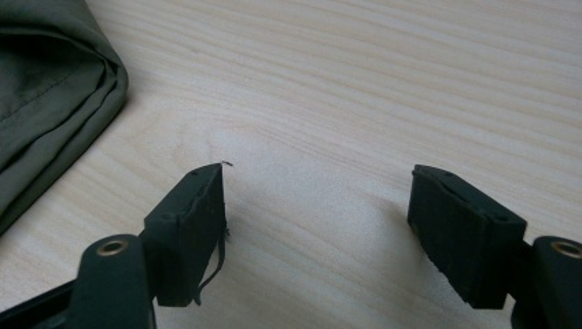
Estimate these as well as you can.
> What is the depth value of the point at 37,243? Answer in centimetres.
Its depth is about 11cm.
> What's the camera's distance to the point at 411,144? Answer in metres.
0.13m, roughly.
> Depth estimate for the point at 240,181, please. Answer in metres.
Roughly 0.12m.
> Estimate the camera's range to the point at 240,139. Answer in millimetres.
Depth: 133mm.
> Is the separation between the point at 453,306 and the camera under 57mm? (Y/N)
N
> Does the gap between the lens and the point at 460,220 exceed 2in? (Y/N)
Y
